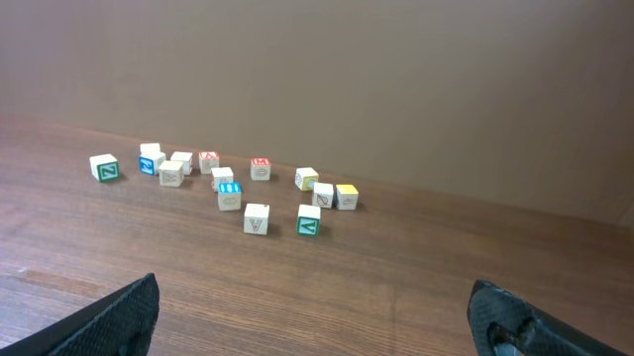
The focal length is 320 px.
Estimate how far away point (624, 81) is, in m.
0.51
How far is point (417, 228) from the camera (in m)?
0.50
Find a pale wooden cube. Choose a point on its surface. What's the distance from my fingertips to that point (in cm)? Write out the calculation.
Where the fingertips would meet: pixel (313, 294), depth ≈ 9.5 cm
Pale wooden cube: pixel (170, 168), depth ≈ 50.5 cm
Ahead = object depth − fingertip depth = 50.5 − 9.5 = 41.0 cm
Right of the fingertips ≈ -22.5 cm
Down from the fingertips ≈ -4.8 cm
Distance = √(ahead² + right² + down²) = √(41.0² + (-22.5)² + (-4.8)²) = 47.0 cm
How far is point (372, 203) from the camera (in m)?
0.56
